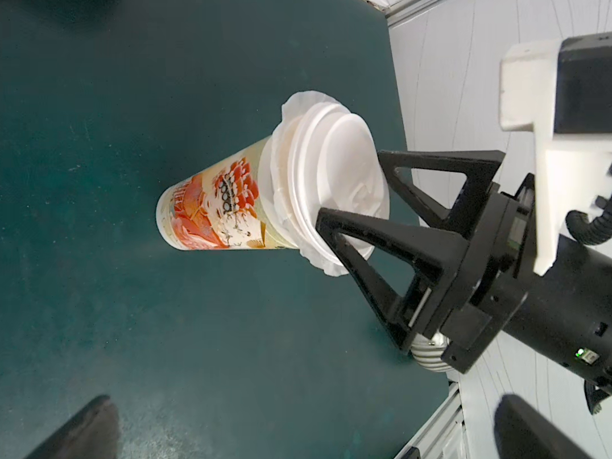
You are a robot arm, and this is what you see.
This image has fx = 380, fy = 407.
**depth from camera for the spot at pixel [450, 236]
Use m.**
Around 0.174 metres.

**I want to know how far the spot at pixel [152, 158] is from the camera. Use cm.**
Around 34.5 centimetres.

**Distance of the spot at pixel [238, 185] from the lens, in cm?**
Around 25.4 centimetres.

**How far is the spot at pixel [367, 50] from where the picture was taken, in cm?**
Around 66.1 centimetres.

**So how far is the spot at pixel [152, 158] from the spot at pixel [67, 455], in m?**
Around 0.298 metres.

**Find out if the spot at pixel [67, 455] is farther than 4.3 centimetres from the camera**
Yes.

